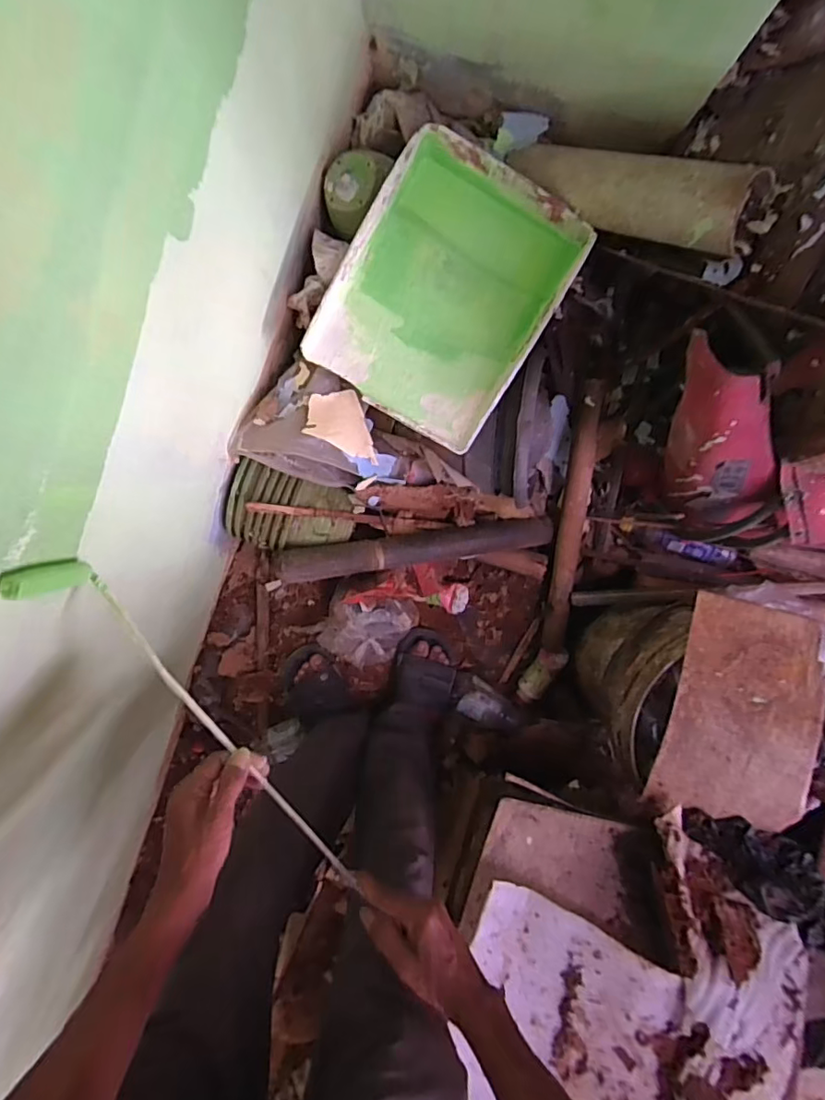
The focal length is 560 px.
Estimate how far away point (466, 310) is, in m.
0.76
